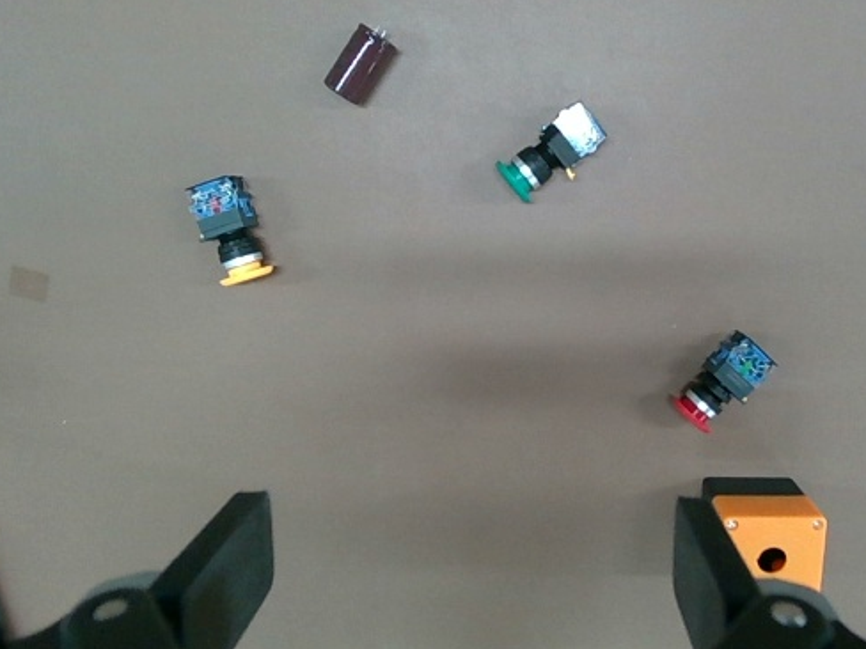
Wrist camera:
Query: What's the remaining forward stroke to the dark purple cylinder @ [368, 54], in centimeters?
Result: 34.4cm
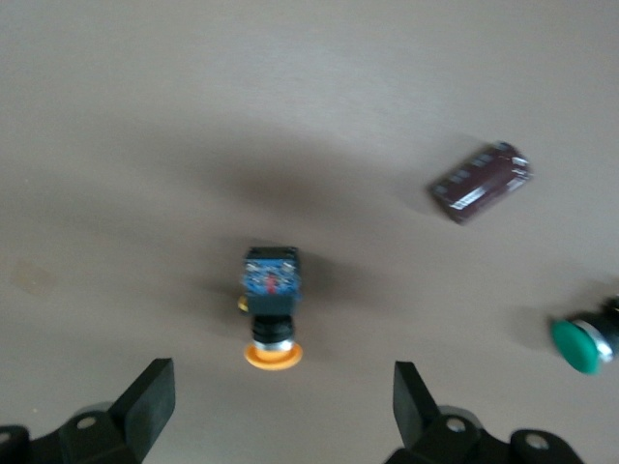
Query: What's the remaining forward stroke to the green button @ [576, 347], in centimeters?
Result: 9.0cm
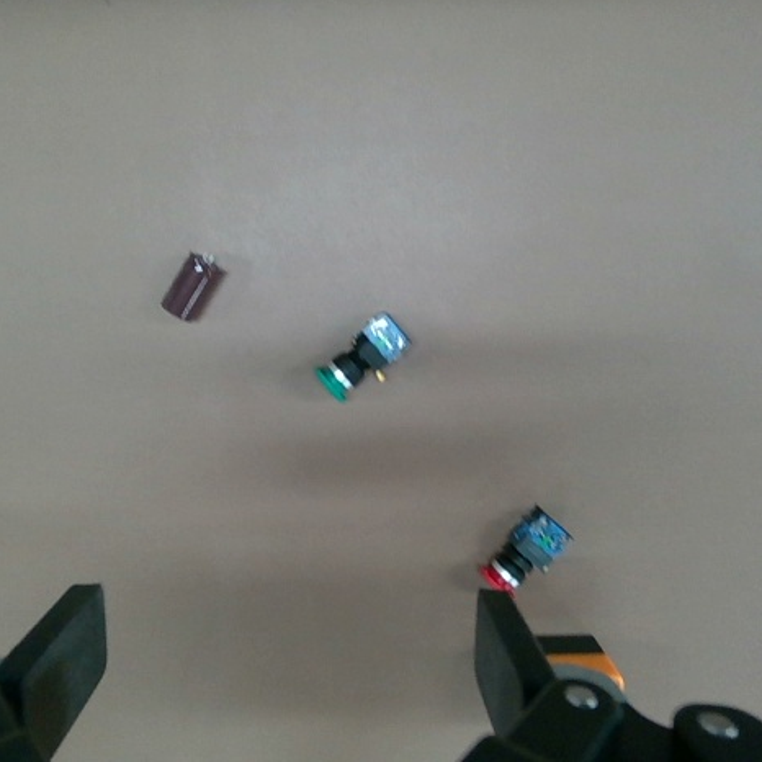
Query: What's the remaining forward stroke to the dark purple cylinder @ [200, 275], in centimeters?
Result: 36.1cm
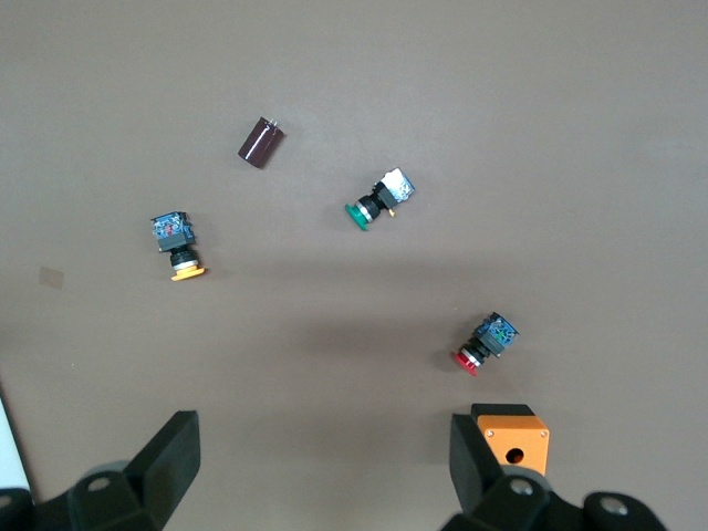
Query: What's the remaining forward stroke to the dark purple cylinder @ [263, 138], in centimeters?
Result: 34.2cm
